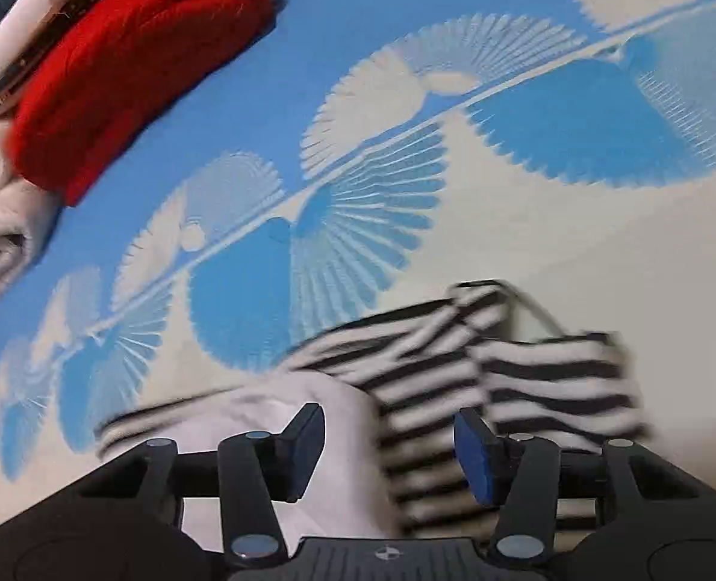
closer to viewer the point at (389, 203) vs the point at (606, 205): the point at (606, 205)
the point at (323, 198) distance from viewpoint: 37 centimetres
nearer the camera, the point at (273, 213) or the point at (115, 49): the point at (273, 213)
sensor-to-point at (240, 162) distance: 48 centimetres
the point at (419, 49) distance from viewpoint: 40 centimetres
